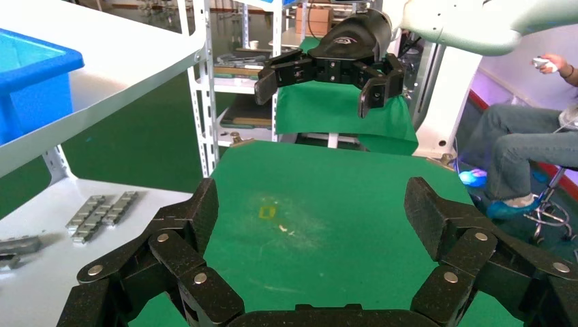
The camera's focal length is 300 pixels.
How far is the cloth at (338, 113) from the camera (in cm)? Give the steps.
Physical size: about 61.9 cm
Opposite edges: (277, 101), (413, 128)
Apparent size = sqrt((413 - 277)^2 + (128 - 101)^2) = 139 px
Distance = focal length * physical size / apparent size = 300 * 61.9 / 139 = 133.6 cm
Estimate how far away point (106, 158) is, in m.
2.156
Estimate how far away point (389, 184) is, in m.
0.687
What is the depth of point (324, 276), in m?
0.474
